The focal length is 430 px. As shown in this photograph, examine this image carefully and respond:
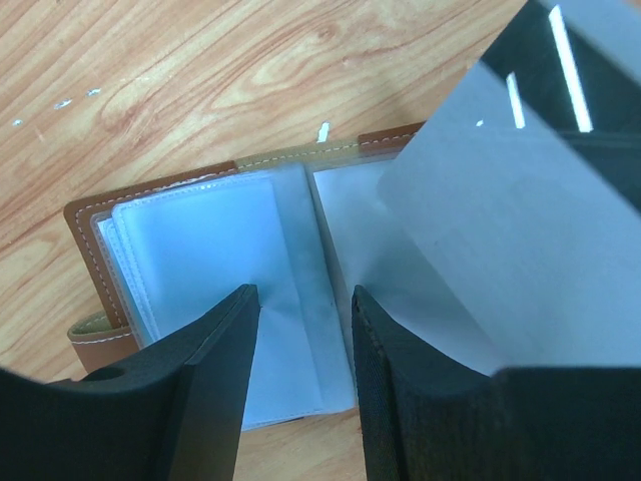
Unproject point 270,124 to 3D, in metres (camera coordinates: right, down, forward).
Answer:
(-0.016, -0.038, 0.142)

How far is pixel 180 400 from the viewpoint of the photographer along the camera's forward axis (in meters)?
0.069

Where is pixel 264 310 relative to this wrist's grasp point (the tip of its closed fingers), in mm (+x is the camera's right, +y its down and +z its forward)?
(-12, 5, 0)

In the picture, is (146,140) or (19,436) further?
(146,140)

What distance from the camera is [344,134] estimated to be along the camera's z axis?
144 millimetres

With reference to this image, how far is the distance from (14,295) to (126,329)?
0.045 m

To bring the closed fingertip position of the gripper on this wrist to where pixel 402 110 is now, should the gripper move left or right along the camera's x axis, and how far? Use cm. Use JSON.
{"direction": "right", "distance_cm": 3.4}

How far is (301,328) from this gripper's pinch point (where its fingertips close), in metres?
0.013

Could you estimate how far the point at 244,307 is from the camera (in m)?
0.123

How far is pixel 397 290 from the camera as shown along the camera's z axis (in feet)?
0.480

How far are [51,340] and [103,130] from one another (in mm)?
82

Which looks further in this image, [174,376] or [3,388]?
[174,376]

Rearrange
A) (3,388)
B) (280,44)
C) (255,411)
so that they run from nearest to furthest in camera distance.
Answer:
(3,388)
(280,44)
(255,411)

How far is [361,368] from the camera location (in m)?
0.104

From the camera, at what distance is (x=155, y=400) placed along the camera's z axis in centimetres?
5.9

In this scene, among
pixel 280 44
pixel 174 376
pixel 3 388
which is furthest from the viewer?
pixel 280 44

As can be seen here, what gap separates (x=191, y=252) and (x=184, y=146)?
1.38 inches

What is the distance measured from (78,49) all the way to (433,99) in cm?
11.4

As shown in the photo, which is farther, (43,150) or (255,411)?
(255,411)

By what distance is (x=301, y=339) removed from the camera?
0.155 metres

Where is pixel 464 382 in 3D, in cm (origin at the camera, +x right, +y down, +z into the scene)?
(2.4, 2.4, 7.2)

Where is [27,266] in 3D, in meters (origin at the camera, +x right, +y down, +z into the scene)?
(-0.105, 0.009, 0.152)

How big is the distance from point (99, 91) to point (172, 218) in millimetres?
47

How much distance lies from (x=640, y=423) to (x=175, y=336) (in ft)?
0.285

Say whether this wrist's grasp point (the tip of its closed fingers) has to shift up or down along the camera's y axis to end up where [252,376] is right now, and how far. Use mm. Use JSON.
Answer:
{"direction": "down", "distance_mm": 31}

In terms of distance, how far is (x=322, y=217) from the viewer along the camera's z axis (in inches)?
5.55

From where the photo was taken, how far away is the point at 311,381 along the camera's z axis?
0.160 metres
